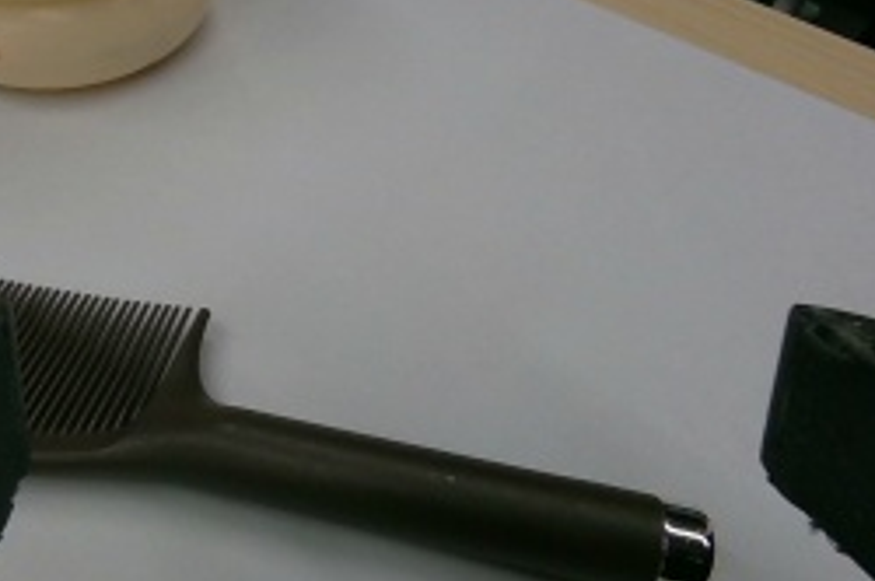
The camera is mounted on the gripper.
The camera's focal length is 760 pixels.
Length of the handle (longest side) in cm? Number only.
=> 11
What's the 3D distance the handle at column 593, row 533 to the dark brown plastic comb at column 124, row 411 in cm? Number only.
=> 10
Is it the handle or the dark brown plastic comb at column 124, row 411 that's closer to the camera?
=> handle
